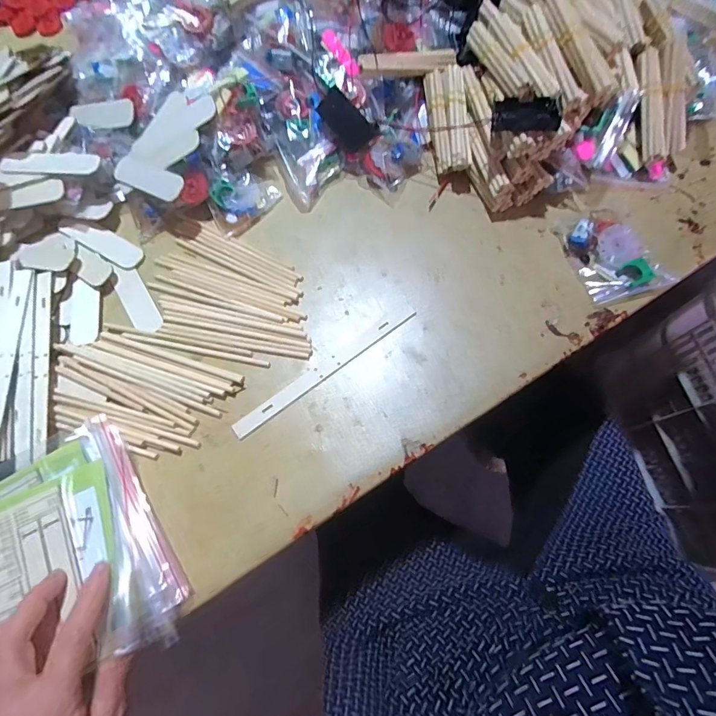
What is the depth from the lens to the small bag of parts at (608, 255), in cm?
42.6
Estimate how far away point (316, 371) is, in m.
0.404
